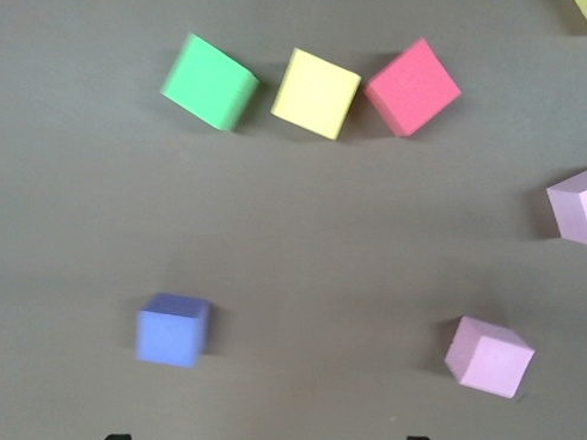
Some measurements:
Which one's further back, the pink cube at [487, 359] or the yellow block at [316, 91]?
the pink cube
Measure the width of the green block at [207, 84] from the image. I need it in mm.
77 millimetres
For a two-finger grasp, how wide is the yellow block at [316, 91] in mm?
65 millimetres
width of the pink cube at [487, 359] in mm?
80 millimetres
